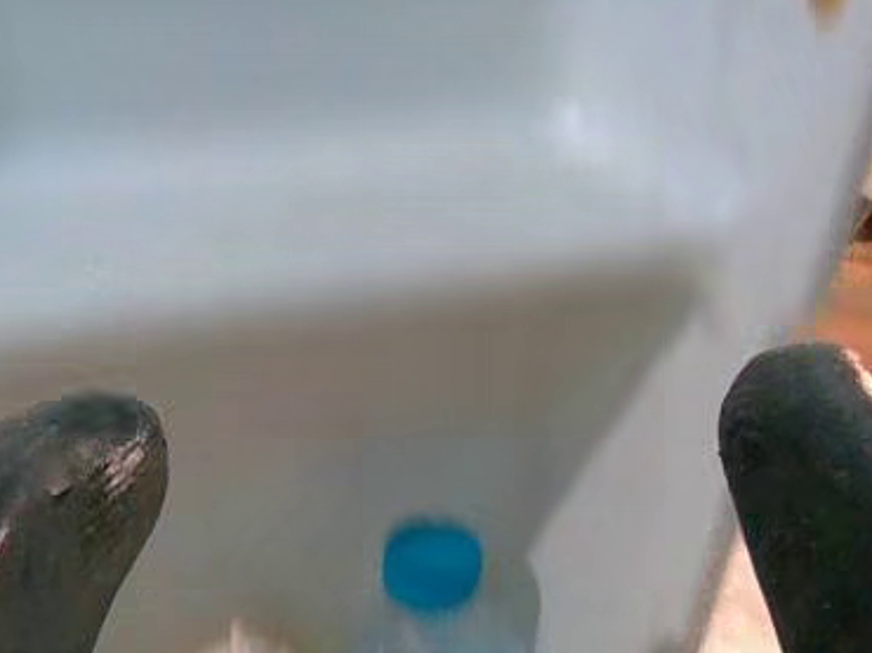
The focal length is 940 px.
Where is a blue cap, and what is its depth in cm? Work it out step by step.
Pixel: (434, 555)
Endpoints: (432, 522), (432, 611)
Size in pixels = 611 - 522 = 89 px
Actual size ≈ 2.7 cm
Depth = focal length * actual size / size in pixels = 940 * 2.7 / 89 = 28.5 cm
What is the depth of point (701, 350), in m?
0.226
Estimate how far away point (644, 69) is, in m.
0.214
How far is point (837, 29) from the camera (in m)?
0.176
